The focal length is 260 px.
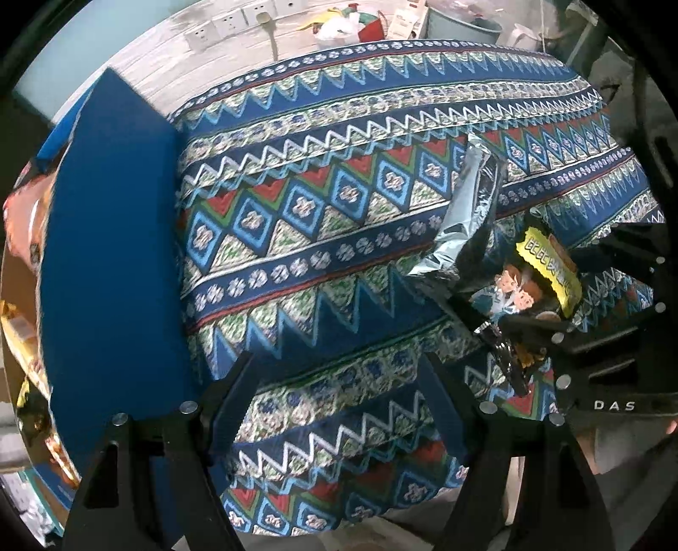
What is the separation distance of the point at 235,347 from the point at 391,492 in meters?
0.132

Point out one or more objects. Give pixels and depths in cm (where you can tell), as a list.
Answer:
- grey bin (461, 25)
- bag (526, 288): 11.4 cm

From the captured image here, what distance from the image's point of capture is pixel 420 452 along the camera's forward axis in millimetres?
129

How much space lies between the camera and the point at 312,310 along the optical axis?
6.13 inches

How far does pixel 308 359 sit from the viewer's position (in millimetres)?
148

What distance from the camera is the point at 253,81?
0.187 m

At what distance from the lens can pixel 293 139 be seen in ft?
0.604

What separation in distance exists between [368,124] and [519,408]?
24.9cm

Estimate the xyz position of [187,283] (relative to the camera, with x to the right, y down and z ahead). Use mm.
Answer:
(-99, -1, 153)

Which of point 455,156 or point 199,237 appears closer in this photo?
point 199,237

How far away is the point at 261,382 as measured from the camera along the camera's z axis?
5.54 inches

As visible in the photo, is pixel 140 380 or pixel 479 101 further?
pixel 479 101

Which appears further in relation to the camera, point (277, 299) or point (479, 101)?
point (479, 101)

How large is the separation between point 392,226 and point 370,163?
2.18 inches

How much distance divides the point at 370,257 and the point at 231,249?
0.091 m

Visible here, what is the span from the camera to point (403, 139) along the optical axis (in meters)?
0.188

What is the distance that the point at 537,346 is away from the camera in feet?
0.330

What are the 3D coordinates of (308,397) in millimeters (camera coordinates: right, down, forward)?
(-17, 65, 141)
